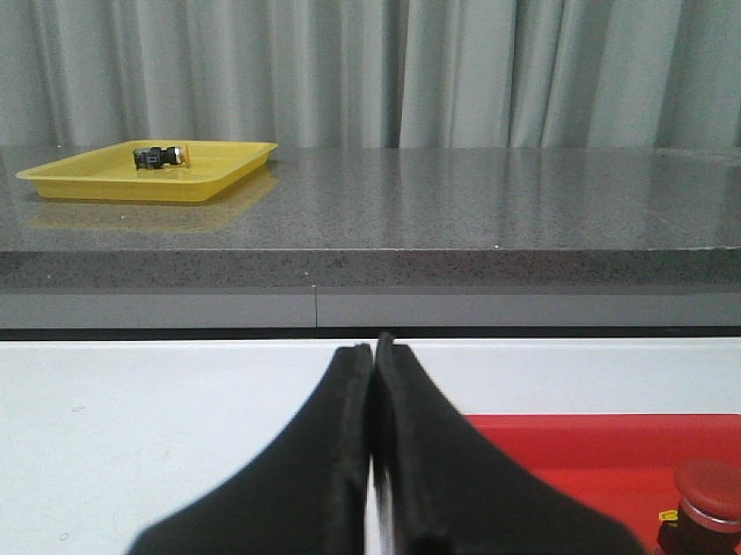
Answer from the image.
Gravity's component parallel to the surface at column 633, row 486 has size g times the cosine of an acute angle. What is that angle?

Approx. 89°

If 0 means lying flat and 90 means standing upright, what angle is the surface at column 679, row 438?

Approx. 66°

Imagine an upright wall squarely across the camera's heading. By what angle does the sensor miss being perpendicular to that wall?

Approx. 68°

